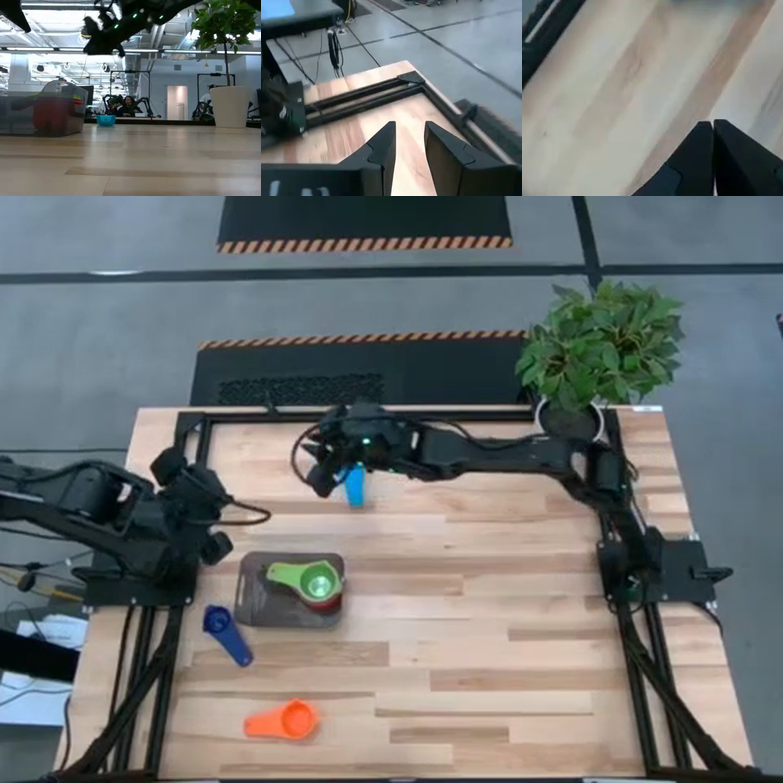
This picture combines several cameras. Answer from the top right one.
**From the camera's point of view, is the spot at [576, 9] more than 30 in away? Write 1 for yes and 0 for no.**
0

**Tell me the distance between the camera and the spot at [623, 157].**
Approximately 14.8 in.

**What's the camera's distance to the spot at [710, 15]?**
Roughly 15.6 in.

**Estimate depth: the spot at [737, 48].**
It's 14.7 in away.

